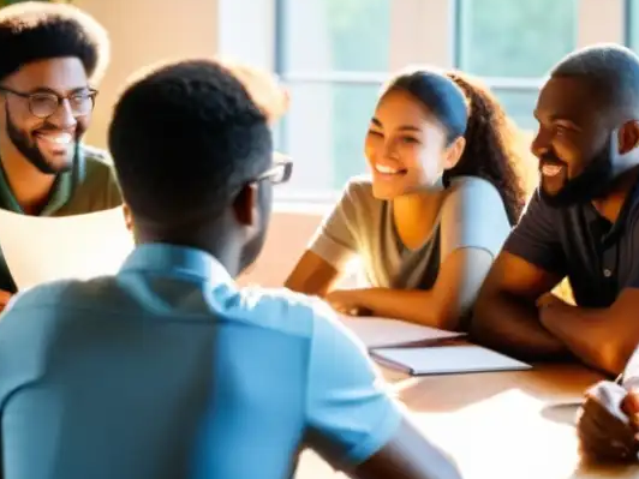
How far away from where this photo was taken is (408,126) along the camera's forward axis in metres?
3.11

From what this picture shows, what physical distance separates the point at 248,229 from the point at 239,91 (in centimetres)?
15

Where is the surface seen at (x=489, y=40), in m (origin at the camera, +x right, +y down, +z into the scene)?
(0.52, -0.61, 5.00)

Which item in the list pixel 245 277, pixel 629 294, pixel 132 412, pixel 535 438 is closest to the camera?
pixel 132 412

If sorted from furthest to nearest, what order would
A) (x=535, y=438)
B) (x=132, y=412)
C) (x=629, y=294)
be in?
(x=629, y=294) > (x=535, y=438) > (x=132, y=412)

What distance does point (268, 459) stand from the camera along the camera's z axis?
1.70 meters

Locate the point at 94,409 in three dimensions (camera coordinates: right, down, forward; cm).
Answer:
(-23, 17, 166)

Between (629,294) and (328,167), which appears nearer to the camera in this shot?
(629,294)

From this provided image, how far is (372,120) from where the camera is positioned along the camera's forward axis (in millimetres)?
3159

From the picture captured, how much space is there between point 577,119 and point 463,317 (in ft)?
1.50

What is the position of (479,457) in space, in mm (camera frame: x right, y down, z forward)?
(207, 282, 2151)

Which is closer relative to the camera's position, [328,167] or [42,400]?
[42,400]

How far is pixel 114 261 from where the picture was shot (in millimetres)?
2913

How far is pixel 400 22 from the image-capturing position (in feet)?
16.6

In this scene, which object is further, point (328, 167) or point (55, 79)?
point (328, 167)

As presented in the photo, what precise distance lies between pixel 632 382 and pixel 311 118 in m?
3.02

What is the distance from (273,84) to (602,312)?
1.01 metres

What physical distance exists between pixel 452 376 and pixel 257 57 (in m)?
2.73

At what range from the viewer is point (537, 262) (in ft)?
9.88

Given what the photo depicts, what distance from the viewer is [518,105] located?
4.97 meters

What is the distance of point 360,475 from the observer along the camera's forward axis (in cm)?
180

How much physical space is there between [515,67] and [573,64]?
2120 mm

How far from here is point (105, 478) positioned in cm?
166
